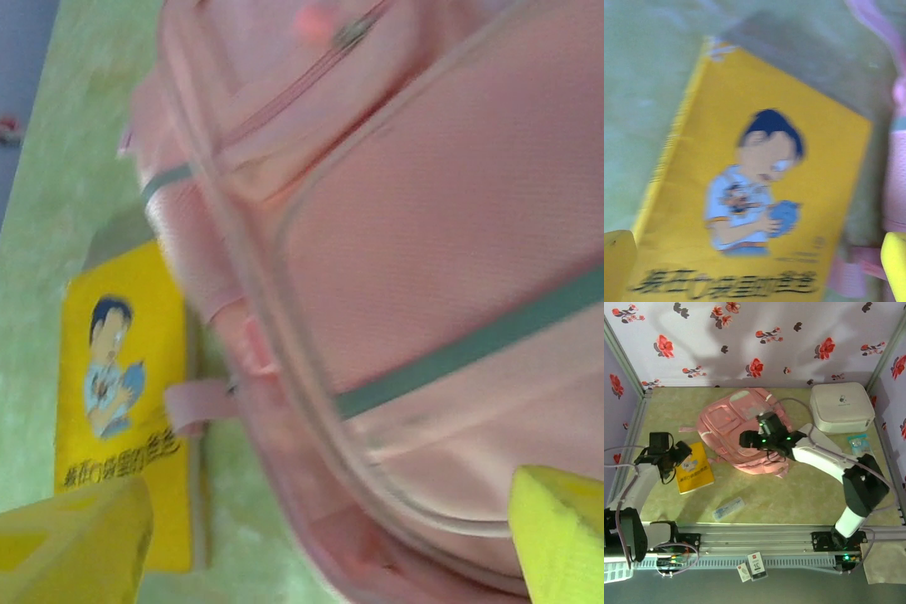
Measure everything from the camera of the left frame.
**Depth to the book at (121, 378), please.**
340 mm

**Depth to the spot at pixel (379, 31), please.**
198 mm

**Depth to the spot at pixel (579, 49), please.**
145 mm

**Depth to the spot at pixel (476, 414), please.**
150 mm

**Depth to the spot at pixel (140, 223), please.**
379 mm

**Depth to the spot at pixel (347, 135), please.**
199 mm

**Which sits further from the lens, the spot at pixel (163, 239) or the spot at pixel (50, 312)?**
the spot at pixel (50, 312)

